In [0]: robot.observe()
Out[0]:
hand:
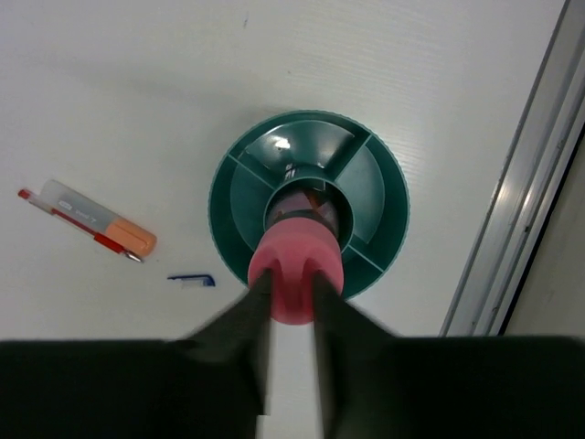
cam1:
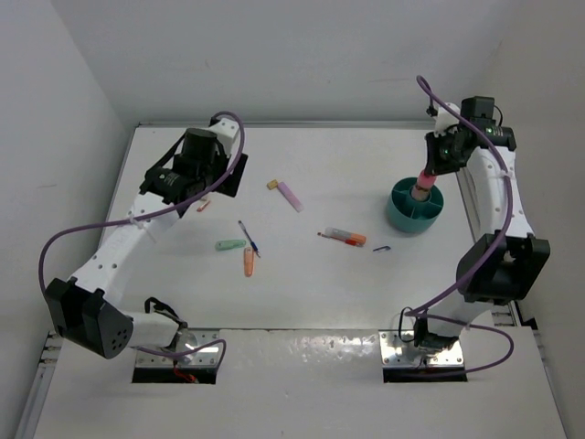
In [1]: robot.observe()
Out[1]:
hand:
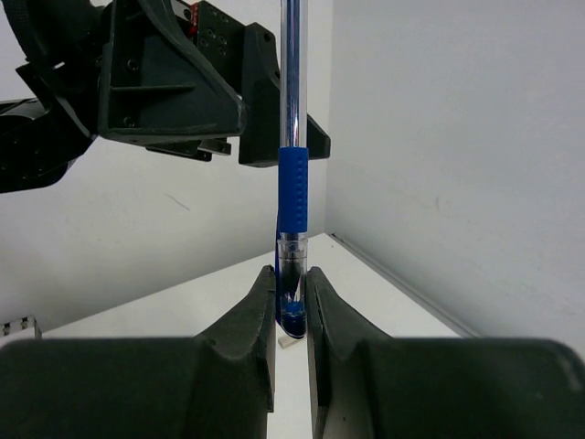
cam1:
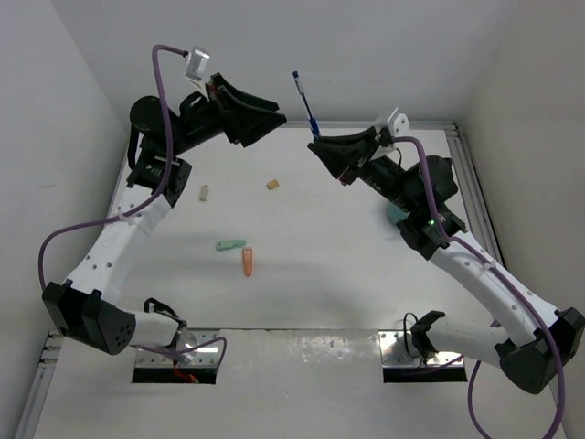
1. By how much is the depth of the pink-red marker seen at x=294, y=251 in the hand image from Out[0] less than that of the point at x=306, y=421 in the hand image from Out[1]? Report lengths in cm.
41.3 cm
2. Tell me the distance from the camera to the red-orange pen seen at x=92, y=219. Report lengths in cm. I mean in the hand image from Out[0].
36.2 cm
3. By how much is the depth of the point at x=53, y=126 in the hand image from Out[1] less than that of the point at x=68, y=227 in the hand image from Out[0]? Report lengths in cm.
11.0 cm
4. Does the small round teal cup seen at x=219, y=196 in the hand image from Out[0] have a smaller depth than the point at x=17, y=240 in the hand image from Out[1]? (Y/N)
Y
